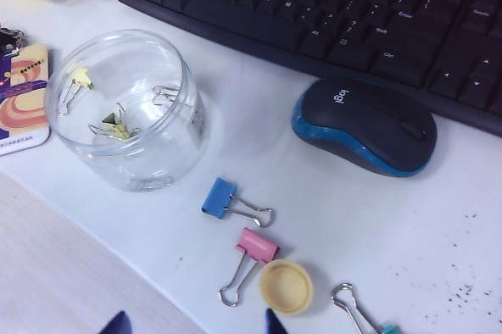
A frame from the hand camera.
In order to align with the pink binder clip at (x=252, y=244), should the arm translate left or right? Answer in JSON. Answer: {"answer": "right"}
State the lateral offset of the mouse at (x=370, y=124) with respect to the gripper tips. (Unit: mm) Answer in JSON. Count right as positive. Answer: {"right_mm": 93}
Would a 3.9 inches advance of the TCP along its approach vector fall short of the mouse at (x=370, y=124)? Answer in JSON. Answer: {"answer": true}
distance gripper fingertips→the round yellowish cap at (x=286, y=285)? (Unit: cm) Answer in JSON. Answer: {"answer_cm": 15.6}
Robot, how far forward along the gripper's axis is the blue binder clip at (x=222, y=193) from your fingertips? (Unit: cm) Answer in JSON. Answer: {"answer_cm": 15.9}
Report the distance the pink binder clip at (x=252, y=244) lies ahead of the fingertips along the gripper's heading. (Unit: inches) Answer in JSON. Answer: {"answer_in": 5.0}
